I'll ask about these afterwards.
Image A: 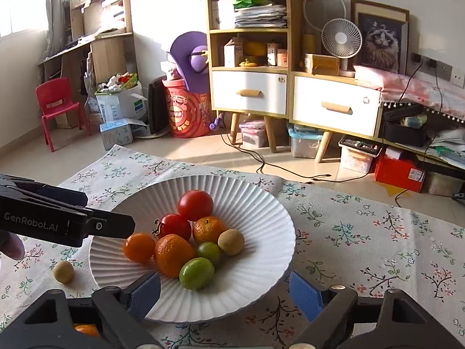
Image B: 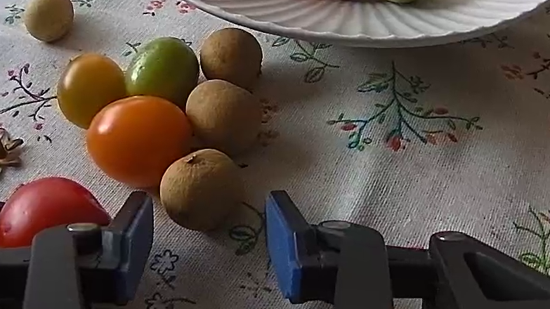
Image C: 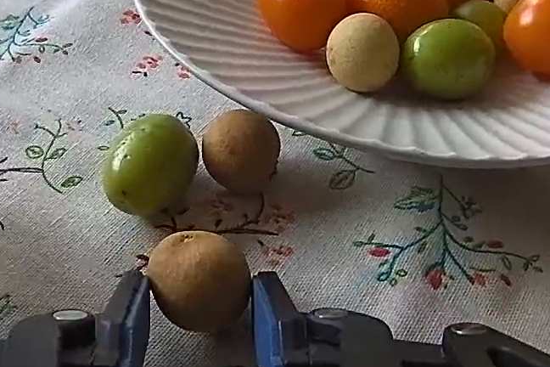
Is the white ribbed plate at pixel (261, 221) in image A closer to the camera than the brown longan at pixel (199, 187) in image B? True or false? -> False.
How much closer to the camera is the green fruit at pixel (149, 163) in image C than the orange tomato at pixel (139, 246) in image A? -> 0.058 m.
